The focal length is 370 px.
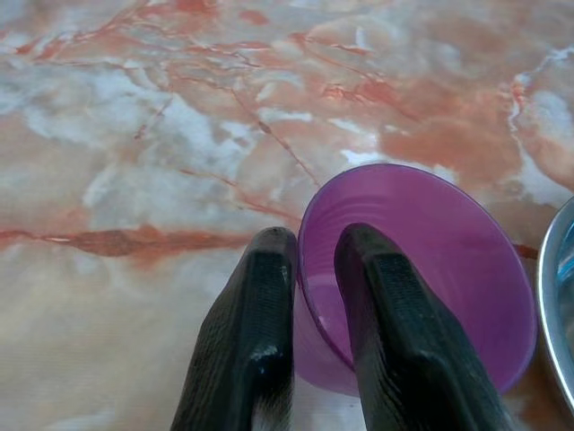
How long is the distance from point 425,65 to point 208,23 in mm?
184

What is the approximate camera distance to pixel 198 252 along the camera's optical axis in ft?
0.64

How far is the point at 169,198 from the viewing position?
210 millimetres

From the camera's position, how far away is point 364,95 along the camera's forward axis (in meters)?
0.27

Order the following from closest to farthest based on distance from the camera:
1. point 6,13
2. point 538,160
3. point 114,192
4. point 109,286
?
1. point 109,286
2. point 114,192
3. point 538,160
4. point 6,13

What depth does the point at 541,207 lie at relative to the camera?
226 millimetres

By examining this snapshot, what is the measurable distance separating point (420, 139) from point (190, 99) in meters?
0.16

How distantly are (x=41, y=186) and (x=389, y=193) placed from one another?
0.648 feet

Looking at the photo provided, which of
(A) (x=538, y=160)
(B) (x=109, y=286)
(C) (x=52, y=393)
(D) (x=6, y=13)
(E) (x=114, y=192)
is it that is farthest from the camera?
(D) (x=6, y=13)

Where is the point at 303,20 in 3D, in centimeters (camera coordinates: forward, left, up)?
(31.3, -1.1, 16.9)

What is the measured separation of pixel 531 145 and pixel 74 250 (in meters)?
0.30

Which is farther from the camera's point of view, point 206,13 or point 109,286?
point 206,13

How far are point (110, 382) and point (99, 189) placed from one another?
0.352 feet

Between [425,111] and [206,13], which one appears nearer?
[425,111]

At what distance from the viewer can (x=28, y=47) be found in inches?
10.72

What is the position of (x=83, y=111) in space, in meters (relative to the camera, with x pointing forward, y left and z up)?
(0.241, 0.140, 0.069)

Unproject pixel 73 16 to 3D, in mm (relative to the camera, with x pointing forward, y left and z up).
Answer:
(295, 179, 163)

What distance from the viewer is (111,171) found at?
0.22 metres

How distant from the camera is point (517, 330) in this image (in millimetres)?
110

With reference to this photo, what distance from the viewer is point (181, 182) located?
0.22 meters

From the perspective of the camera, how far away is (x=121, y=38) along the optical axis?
0.933 ft

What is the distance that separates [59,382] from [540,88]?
0.38m

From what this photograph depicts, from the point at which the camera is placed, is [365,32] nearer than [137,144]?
No
